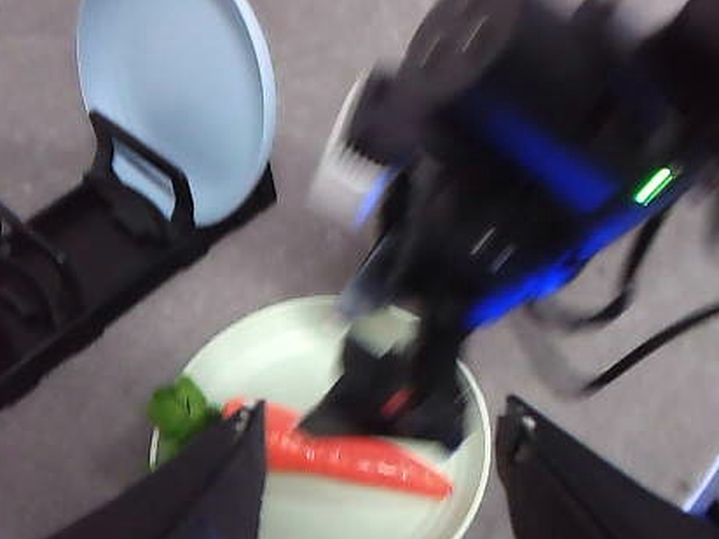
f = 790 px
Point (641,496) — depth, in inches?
4 in.

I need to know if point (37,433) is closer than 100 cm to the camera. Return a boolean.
True

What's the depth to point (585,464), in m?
0.10 m.

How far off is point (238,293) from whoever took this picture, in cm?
58 cm.

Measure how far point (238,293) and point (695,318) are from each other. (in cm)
32 cm.

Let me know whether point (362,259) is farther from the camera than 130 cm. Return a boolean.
False

